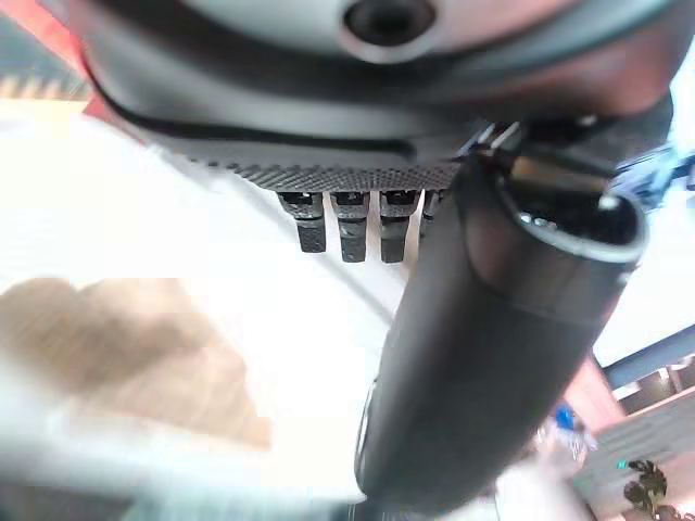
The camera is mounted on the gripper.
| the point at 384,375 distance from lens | 93 millimetres. |
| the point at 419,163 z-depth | 66 millimetres. |
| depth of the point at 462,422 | 79 millimetres. |
